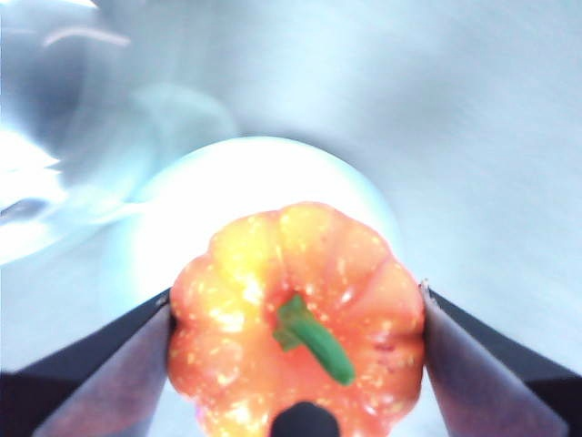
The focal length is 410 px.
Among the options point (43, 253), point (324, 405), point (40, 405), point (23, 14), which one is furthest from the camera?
point (43, 253)

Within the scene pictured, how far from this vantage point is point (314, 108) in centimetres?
34.8

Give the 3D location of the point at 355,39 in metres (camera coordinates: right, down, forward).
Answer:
(0.048, -0.151, 0.350)

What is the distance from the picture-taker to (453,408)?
0.338 ft

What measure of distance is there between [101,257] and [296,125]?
0.189 meters

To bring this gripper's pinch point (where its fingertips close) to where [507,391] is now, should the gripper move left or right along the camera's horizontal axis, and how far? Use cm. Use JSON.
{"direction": "right", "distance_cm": 4.2}

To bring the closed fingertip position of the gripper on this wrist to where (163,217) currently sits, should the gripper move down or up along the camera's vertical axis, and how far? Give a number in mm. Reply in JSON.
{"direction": "up", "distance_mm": 26}

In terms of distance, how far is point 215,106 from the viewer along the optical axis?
1.098ft

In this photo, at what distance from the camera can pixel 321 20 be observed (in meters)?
0.345

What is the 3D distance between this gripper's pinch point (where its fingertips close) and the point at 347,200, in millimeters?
219

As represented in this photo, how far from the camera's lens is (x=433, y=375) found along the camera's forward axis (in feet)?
0.371

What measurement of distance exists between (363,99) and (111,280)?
0.256 meters

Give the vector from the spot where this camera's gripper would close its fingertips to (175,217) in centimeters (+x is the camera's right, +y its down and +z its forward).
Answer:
(-9.7, -2.6, 19.1)

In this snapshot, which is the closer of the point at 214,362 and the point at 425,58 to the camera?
the point at 214,362

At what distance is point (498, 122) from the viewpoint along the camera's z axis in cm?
37.6

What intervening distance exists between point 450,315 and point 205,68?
0.290 m

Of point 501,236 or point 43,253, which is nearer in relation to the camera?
point 43,253

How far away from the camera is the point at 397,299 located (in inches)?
4.06

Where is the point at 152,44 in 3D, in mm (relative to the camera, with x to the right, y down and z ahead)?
(-114, -136, 323)

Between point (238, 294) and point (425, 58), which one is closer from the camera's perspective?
point (238, 294)

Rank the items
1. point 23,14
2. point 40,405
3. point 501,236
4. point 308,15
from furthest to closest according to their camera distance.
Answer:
point 501,236
point 308,15
point 23,14
point 40,405

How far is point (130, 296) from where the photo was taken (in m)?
0.328

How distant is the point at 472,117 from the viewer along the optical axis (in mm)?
371

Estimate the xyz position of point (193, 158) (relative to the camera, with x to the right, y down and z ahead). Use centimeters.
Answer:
(-8.3, -4.6, 32.6)

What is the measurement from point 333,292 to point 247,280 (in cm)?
2.1

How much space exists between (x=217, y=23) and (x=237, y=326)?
0.987 feet

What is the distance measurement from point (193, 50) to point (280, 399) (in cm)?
30.6
